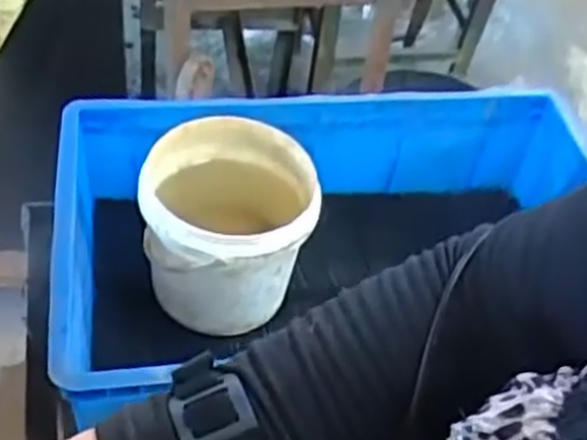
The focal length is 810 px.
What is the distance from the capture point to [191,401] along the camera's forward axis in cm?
35.3

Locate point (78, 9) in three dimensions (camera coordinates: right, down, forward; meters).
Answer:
(-0.335, -0.323, 1.269)

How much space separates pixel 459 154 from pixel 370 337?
607 millimetres

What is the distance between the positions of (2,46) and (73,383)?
768 millimetres

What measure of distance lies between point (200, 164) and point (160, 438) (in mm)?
463

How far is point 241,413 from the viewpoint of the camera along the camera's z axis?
35.2 cm

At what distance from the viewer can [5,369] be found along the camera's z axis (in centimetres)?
144.6

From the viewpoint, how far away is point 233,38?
5.601 ft

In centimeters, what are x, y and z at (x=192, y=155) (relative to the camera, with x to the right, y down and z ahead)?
(-9.8, -6.0, 77.8)

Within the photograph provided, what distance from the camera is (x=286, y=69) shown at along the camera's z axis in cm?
229.4

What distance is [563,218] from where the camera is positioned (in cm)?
33.5

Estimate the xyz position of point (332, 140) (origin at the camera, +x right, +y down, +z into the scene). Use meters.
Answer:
(0.038, -0.082, 0.879)

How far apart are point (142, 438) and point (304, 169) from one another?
434 millimetres

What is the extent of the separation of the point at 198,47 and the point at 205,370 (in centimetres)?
188.6

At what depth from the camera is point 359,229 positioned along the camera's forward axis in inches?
36.12

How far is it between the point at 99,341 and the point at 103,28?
0.719 m

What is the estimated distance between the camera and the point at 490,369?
33.6cm

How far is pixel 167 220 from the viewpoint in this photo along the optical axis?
0.684 metres
